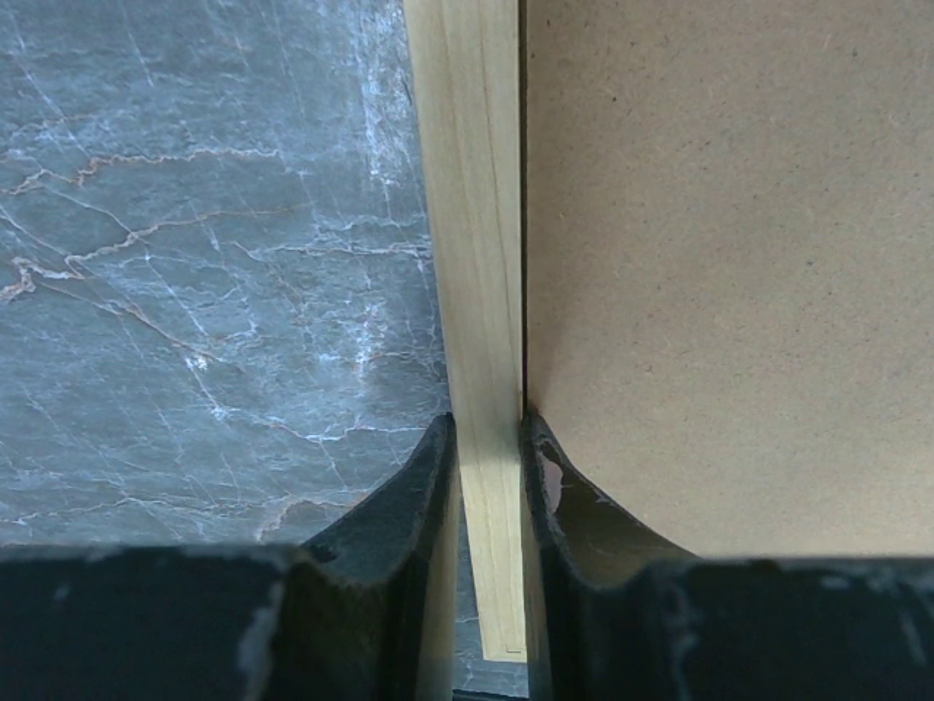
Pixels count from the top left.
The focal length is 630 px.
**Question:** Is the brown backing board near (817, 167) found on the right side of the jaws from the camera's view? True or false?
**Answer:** True.

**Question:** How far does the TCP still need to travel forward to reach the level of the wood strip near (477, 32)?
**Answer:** 0.5 inches.

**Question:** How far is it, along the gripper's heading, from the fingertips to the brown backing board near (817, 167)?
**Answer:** 0.4 inches.

